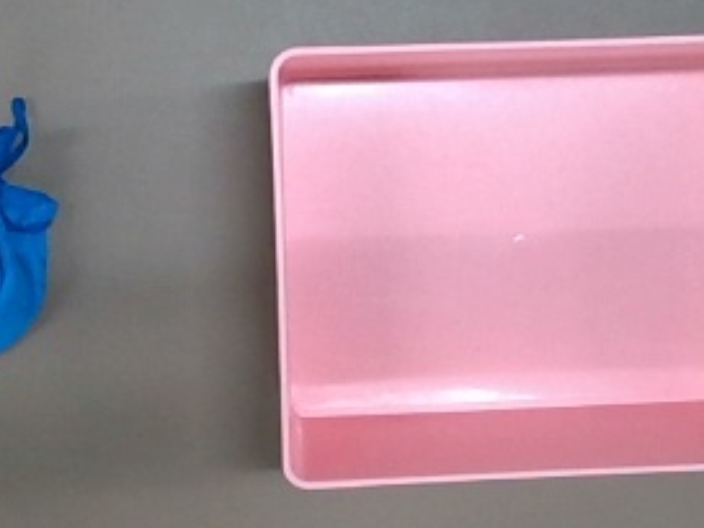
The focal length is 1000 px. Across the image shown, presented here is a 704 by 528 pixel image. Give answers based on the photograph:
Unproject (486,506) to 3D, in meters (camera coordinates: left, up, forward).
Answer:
(-0.088, -0.162, 0.678)

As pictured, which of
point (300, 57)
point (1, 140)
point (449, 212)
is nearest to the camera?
point (300, 57)

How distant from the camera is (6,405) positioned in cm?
63.1

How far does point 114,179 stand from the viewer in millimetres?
618

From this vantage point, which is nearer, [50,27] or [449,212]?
[50,27]

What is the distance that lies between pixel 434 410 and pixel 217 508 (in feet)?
0.52

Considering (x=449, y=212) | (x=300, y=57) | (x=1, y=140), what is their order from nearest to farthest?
(x=300, y=57) → (x=1, y=140) → (x=449, y=212)

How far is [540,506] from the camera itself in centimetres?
68.3

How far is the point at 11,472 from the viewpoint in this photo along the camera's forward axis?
63.8 centimetres

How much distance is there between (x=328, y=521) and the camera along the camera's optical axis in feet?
2.19

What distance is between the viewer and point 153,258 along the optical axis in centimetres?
62.8

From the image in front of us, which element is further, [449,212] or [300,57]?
[449,212]

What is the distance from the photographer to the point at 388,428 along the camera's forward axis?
0.64 metres

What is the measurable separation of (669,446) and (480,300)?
0.464 feet

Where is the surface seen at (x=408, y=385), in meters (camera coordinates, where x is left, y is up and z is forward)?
(-0.035, -0.079, 0.659)

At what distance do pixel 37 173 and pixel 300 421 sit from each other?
0.754 ft

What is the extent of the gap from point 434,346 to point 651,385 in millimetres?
147

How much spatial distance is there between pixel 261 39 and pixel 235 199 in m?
0.10

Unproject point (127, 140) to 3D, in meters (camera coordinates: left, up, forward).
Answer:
(0.141, 0.077, 0.615)

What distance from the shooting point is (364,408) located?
65.7cm

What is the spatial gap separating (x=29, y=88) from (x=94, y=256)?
11.2 centimetres

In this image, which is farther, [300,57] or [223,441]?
[223,441]

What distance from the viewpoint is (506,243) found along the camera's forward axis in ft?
2.13
